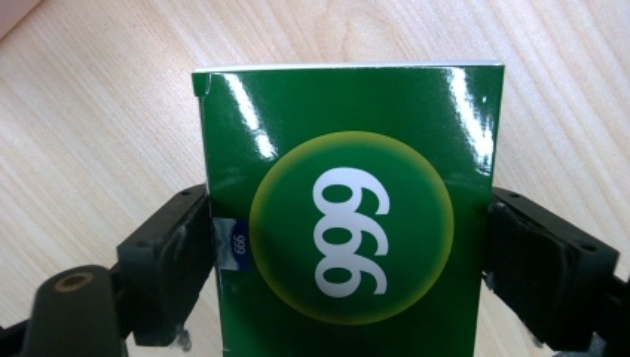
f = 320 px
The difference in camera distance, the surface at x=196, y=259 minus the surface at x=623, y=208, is -0.088 m.
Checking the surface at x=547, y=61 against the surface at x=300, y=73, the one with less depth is the surface at x=300, y=73.
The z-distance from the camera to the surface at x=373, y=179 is 0.070 m.
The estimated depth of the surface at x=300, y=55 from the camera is 0.148 m.
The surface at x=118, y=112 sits 0.156 m from the camera.
